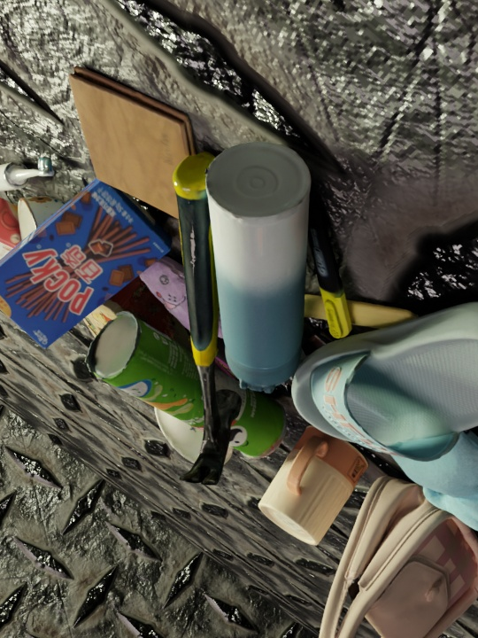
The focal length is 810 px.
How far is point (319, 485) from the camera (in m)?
0.85
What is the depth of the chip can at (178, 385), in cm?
83.3
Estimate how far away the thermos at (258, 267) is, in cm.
57.4
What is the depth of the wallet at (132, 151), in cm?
59.9
